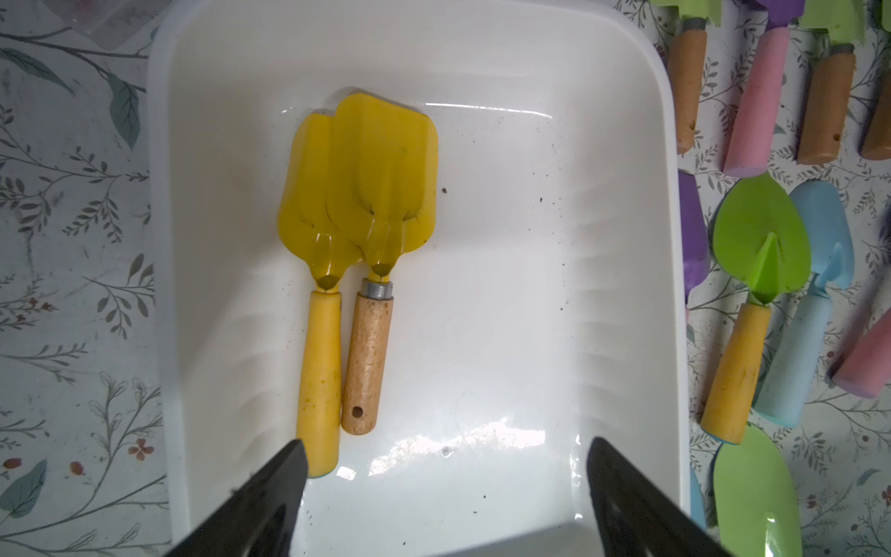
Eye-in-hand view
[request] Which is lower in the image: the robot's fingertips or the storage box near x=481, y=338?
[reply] The robot's fingertips.
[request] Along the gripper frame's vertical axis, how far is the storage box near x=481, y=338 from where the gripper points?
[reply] 4.5 cm down.
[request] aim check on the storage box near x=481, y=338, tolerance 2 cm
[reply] Nope.
